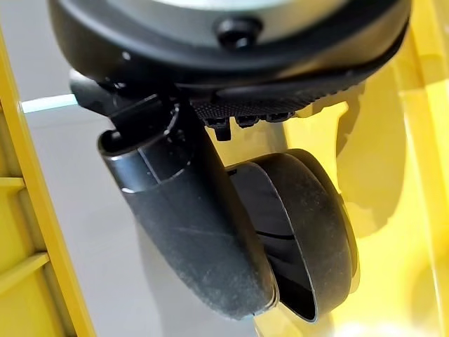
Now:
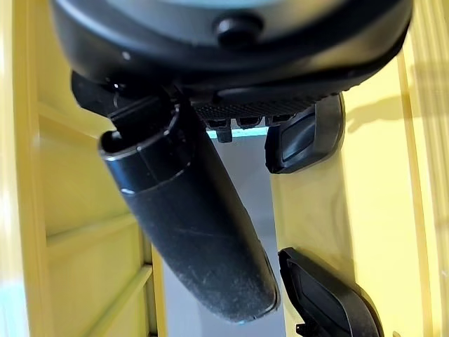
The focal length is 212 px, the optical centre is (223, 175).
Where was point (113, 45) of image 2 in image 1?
on the gripper
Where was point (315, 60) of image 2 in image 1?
on the gripper
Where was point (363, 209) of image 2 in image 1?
hidden
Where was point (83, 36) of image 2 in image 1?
on the gripper
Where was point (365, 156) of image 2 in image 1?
out of view
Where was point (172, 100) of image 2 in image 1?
on the gripper
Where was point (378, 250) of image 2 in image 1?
hidden
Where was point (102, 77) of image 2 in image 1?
on the gripper
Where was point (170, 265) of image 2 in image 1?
on the gripper
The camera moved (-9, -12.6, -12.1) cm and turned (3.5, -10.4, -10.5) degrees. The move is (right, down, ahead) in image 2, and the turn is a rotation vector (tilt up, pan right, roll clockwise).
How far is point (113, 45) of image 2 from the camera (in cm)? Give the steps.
Match in image 1: it moves with the camera, so can't triangulate
Depth by eye ≈ 4.5 cm
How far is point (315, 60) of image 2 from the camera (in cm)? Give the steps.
Match in image 1: it moves with the camera, so can't triangulate
Depth by eye ≈ 5.0 cm
